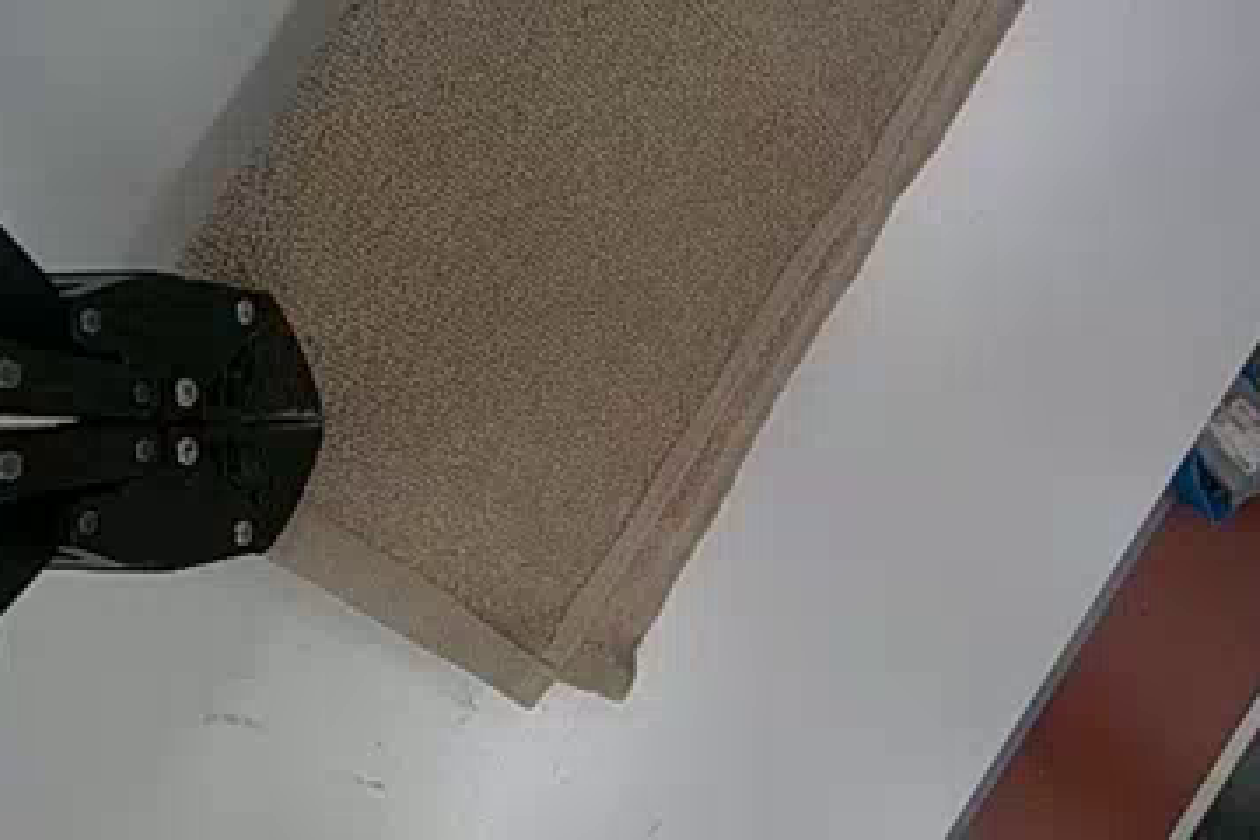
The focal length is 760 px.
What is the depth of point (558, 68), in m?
0.21
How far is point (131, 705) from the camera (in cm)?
20.2
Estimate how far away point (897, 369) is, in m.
0.28
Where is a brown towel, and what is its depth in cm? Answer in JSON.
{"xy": [554, 208], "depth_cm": 21.9}
